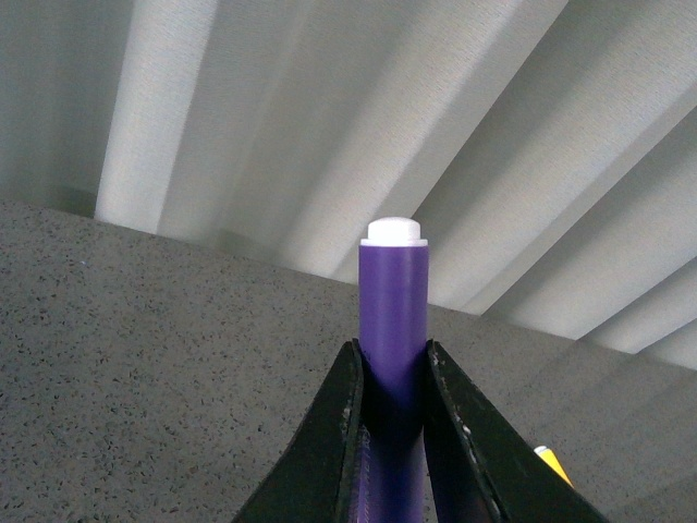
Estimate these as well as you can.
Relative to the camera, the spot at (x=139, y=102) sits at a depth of 0.268 m.
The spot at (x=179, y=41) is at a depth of 0.240 m.
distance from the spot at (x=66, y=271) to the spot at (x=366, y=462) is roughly 0.263 m
